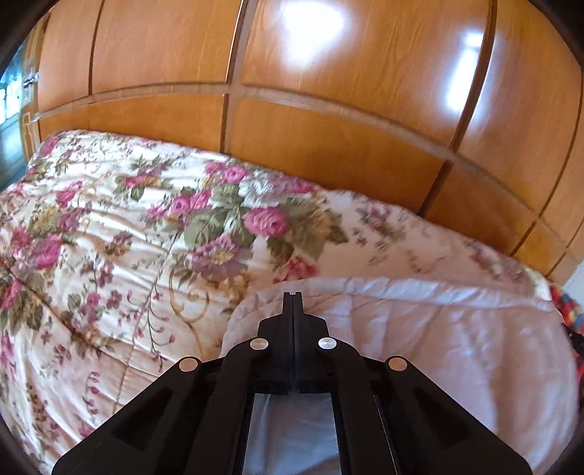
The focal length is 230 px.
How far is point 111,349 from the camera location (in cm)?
12.3

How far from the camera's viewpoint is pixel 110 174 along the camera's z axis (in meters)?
0.26

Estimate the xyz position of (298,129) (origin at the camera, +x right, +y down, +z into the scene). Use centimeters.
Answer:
(1.1, -18.7, 33.0)

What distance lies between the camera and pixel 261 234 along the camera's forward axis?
0.25 m

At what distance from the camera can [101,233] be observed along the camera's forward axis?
19.8 cm

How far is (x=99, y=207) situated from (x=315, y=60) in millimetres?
374

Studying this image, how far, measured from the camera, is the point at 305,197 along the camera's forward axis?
0.994 feet

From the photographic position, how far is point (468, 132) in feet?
0.88

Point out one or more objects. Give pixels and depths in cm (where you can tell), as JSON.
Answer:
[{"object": "pale pink-white garment", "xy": [437, 347]}, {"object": "tall wooden wardrobe", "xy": [328, 110], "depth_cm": 30.4}, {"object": "floral bedspread", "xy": [110, 237], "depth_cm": 19.8}]

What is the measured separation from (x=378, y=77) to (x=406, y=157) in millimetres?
144

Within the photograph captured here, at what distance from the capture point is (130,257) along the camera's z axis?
190mm

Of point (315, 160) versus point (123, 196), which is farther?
point (315, 160)

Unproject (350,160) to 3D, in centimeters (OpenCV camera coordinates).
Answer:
(9.8, -14.3, 35.2)

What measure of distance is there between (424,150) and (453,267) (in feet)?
0.66

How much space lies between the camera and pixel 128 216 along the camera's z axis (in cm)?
22.6

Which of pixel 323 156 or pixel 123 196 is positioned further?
pixel 323 156

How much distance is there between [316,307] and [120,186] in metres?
0.31
